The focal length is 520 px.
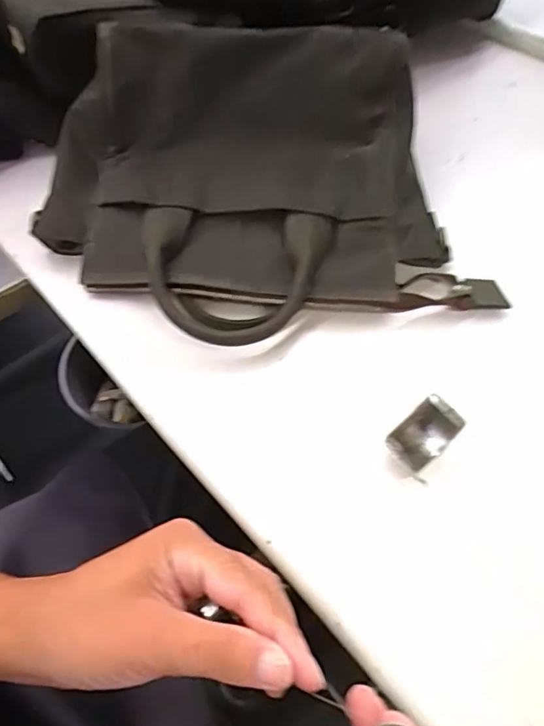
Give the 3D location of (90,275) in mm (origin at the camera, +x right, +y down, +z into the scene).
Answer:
(-134, -65, 380)

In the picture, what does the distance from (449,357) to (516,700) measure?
20.7 cm

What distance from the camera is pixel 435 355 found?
1.233 ft

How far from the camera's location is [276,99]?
1.292 ft

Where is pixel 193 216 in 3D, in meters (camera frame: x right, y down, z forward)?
(-0.060, -0.111, 0.392)

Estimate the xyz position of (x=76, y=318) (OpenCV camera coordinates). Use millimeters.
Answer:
(-147, -34, 389)

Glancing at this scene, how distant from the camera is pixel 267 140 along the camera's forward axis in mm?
402

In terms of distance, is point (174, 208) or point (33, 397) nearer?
point (174, 208)

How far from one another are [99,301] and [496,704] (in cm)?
35.3

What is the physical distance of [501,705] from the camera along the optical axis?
267 mm

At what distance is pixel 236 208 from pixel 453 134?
25.2cm

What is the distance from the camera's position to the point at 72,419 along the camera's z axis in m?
1.24

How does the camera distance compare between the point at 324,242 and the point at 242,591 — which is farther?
the point at 324,242

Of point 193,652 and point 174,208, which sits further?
point 174,208

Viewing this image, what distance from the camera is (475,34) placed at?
2.082 feet

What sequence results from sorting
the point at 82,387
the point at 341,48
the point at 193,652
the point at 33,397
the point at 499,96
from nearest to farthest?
the point at 193,652, the point at 341,48, the point at 499,96, the point at 82,387, the point at 33,397

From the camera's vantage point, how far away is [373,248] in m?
0.38

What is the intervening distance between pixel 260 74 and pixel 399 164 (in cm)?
12.6

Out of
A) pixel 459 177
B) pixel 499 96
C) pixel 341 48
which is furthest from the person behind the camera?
pixel 499 96

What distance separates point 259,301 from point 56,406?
99.0 centimetres

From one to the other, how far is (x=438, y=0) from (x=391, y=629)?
64.7 centimetres

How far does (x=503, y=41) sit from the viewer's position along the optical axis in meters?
0.66

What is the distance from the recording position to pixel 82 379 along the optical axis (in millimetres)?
1031
